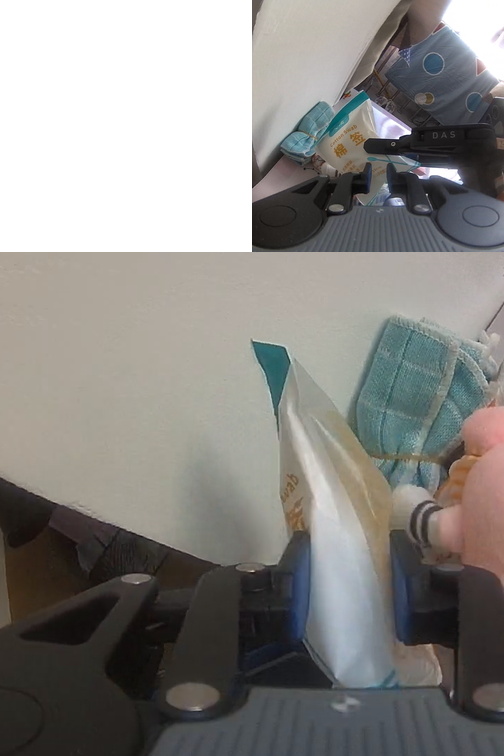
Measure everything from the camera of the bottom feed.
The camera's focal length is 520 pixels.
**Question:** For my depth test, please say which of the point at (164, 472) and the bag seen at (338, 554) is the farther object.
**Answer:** The point at (164, 472)

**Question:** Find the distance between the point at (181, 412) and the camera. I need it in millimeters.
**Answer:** Approx. 262mm

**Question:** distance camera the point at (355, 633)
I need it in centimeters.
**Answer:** Approx. 12.5cm

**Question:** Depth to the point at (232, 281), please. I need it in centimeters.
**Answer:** Approx. 23.4cm

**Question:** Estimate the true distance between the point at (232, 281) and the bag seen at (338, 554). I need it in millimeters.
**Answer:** Approx. 161mm

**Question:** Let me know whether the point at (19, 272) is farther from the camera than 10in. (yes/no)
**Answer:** No

